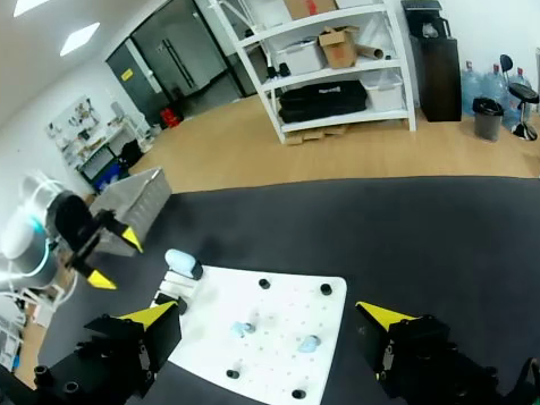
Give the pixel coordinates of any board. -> (259, 345)
